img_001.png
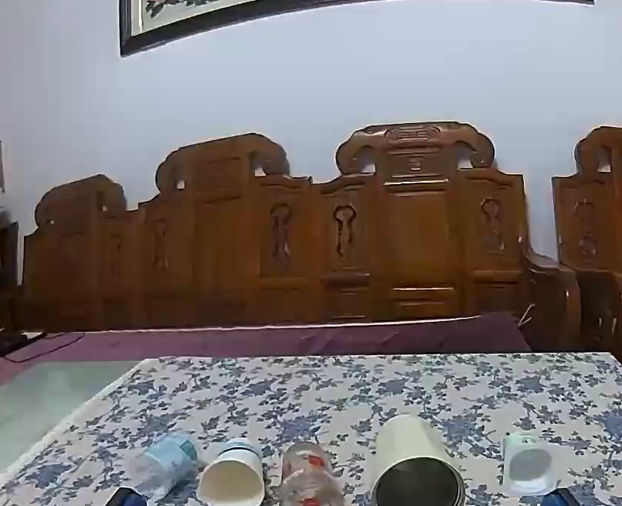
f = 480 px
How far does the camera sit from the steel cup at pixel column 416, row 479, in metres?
Approximately 0.42 meters
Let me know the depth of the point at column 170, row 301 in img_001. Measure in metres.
Approximately 1.74 meters
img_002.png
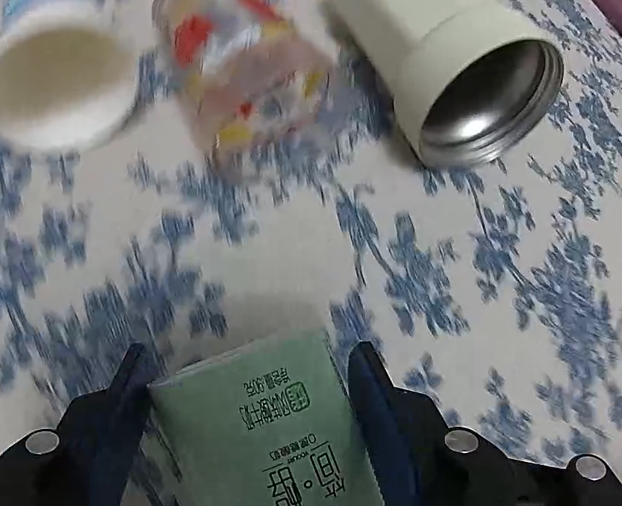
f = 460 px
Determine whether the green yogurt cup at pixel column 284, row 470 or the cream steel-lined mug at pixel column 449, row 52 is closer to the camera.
The green yogurt cup
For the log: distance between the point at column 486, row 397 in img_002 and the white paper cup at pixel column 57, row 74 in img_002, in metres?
Approximately 0.24 meters
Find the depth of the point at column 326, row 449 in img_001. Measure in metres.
Approximately 0.58 meters
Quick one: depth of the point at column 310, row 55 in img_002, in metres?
Approximately 0.17 meters
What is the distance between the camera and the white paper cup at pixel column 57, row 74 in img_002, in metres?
Approximately 0.16 meters
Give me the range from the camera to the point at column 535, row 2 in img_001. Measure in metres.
Approximately 1.40 meters
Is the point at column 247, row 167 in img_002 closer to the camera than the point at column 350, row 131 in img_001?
Yep
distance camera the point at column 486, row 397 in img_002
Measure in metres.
Approximately 0.19 meters
